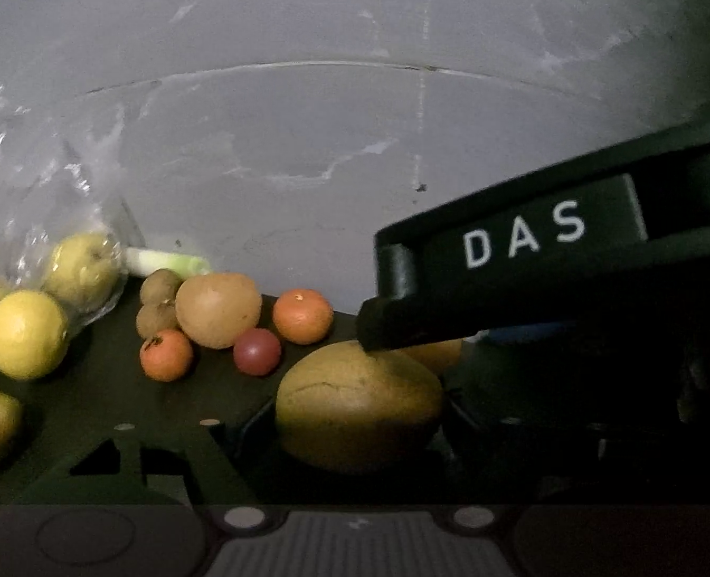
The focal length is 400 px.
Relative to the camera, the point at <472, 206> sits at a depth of 69 mm.
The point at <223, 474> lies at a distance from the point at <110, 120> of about 228 mm.
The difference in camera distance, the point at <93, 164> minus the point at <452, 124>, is 60 mm.
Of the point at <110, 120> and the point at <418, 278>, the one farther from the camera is the point at <110, 120>.
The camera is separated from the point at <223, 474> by 74 mm.
